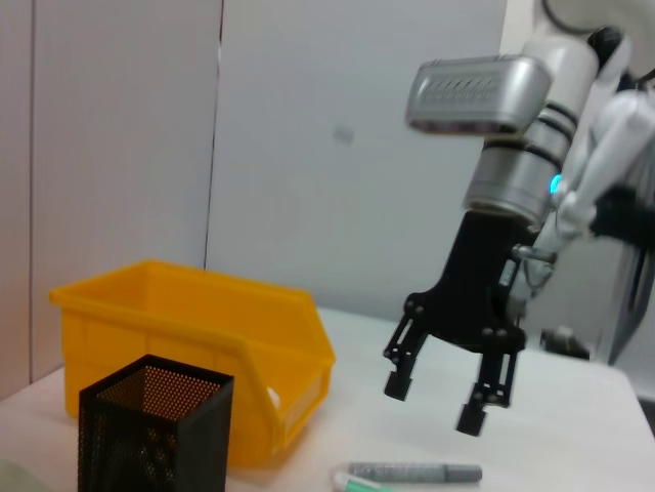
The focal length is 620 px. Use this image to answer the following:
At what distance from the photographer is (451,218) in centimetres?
92.4

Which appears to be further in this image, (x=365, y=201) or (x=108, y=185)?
(x=365, y=201)

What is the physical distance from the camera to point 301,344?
1.970ft

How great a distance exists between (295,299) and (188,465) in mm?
229

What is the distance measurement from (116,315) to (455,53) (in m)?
0.610

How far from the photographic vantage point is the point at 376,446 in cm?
56.8

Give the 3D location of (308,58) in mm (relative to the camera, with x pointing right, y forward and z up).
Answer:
(-18, 913, 277)

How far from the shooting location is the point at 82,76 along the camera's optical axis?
24.07 inches

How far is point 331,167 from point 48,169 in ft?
1.463

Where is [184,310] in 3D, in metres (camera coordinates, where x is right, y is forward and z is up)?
(-0.138, 0.635, -0.062)

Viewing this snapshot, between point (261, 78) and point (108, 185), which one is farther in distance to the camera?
point (261, 78)

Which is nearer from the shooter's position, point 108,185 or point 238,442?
point 238,442

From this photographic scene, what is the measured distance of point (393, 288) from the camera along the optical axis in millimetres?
956

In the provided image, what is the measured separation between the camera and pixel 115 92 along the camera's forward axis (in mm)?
672

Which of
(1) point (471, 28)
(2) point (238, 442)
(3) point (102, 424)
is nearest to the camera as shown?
(3) point (102, 424)

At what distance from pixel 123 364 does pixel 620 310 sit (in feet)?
6.109

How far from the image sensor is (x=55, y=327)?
25.13 inches

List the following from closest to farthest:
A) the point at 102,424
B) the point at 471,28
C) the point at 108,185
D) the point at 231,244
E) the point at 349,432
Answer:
the point at 102,424 < the point at 349,432 < the point at 108,185 < the point at 471,28 < the point at 231,244

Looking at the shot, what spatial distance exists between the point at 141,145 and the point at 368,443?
0.430m

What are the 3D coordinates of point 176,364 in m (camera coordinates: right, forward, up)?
(-0.102, 0.441, -0.082)

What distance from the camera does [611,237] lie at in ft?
6.519

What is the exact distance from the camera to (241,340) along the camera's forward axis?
0.471 meters

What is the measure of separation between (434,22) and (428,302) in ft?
1.876
